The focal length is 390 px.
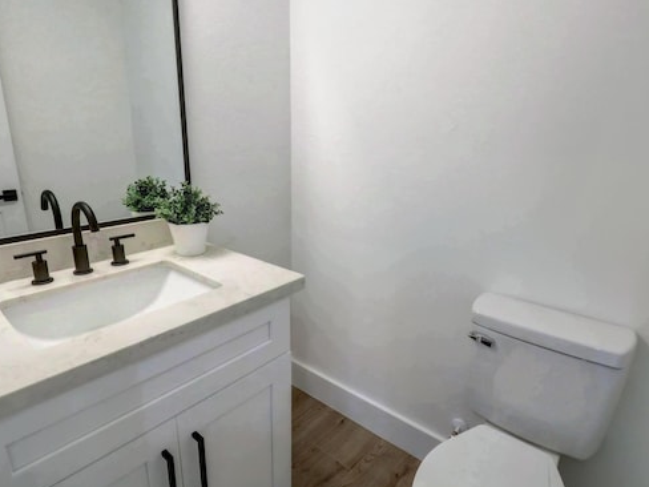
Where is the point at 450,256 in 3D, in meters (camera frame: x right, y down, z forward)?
(0.43, 0.04, 1.33)

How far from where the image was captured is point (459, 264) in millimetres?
1319

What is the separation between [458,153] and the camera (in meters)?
1.24

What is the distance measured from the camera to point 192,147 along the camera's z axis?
1423mm

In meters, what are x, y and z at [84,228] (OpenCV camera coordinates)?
(-0.73, -0.05, 1.20)

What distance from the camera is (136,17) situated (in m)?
1.21

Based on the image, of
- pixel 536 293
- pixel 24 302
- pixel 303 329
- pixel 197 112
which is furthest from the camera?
pixel 303 329

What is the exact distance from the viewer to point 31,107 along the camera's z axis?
1051 millimetres

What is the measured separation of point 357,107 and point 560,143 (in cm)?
69

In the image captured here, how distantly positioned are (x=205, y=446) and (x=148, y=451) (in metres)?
0.17

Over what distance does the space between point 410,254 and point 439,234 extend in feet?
0.47

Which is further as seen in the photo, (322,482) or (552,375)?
(322,482)

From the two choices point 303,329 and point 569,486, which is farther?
point 303,329

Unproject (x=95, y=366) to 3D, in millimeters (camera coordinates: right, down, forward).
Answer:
(-416, 223, 719)

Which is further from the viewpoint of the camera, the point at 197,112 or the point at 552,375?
the point at 197,112

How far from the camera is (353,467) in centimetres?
158

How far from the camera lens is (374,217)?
1496 millimetres

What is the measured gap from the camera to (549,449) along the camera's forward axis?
1.10 meters

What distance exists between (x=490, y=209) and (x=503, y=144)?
0.20m

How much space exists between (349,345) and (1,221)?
1296 millimetres

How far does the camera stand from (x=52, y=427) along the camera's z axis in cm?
72

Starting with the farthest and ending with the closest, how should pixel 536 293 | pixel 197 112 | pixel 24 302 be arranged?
pixel 197 112 > pixel 536 293 > pixel 24 302

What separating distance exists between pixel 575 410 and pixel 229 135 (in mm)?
1421
